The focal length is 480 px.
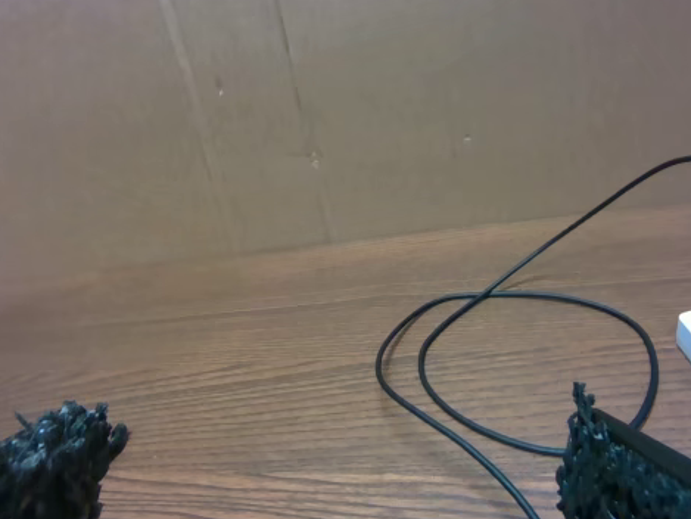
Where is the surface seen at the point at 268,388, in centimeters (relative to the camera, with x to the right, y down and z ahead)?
(-6.5, 11.0, 40.7)

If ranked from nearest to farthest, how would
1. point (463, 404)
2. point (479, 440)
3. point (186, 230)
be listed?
point (479, 440) → point (463, 404) → point (186, 230)

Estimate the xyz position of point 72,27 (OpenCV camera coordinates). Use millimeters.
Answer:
(-349, -297, 600)

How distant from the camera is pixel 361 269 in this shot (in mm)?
571

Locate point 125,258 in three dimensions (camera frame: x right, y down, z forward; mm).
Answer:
(-341, -1, 736)

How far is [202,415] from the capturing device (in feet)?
1.288

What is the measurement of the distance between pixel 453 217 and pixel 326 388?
1.031ft

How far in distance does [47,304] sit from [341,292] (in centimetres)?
44.4

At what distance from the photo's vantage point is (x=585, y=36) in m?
0.504

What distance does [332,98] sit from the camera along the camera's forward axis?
1.901ft

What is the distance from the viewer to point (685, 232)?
0.495 m

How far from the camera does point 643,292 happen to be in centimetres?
41.9

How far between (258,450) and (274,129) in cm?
40.3

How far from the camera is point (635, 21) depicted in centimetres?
49.1

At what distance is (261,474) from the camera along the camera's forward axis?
1.074 ft

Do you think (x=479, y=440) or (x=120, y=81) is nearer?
(x=479, y=440)

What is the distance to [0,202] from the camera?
0.735 meters

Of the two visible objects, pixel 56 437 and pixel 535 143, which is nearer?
pixel 56 437

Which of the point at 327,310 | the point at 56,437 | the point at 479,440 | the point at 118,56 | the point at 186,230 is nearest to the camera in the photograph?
the point at 56,437

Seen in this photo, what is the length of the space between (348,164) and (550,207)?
0.837ft

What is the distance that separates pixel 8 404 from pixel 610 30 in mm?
723

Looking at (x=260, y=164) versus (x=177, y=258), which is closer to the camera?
(x=260, y=164)

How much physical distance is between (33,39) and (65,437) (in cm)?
72.2
